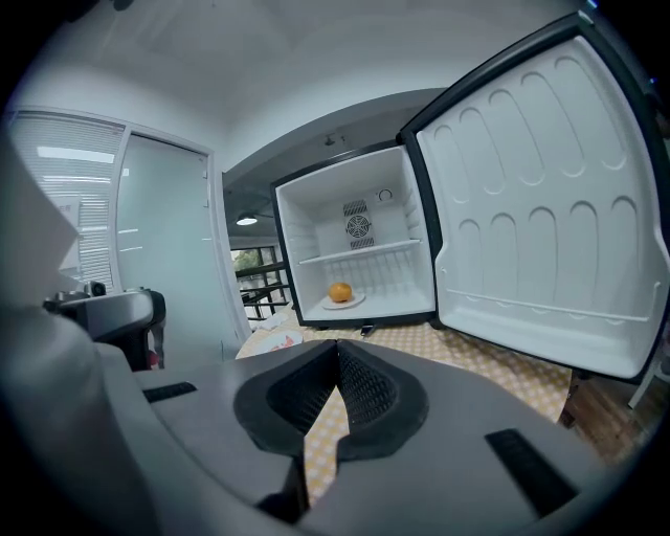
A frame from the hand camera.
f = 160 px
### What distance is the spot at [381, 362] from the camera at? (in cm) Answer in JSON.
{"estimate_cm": 7.3}

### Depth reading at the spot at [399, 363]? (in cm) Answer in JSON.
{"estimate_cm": 7.1}

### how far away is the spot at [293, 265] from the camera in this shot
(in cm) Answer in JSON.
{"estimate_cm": 46.6}

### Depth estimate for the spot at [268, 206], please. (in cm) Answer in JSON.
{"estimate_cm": 362.7}

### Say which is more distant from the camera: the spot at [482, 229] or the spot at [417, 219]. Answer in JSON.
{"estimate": "spot at [417, 219]"}

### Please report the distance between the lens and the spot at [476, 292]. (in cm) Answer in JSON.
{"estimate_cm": 22.0}

